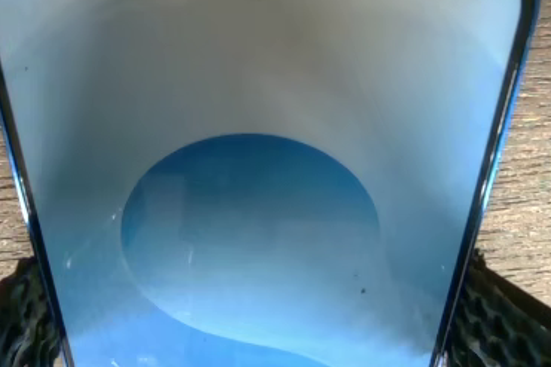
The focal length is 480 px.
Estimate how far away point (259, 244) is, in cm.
7.7
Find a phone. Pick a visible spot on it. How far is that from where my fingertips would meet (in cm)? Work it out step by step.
Where the fingertips would meet: at (251, 286), depth ≈ 9.5 cm
Phone: at (253, 83), depth ≈ 6.5 cm
Forward = object depth − fingertip depth = 6.5 − 9.5 = -3.0 cm
Right of the fingertips ≈ 0.1 cm
Down from the fingertips ≈ -3.8 cm
Distance = √(forward² + right² + down²) = √((-3.0)² + 0.1² + (-3.8)²) = 4.8 cm
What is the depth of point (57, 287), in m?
0.081
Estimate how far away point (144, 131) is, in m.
0.068
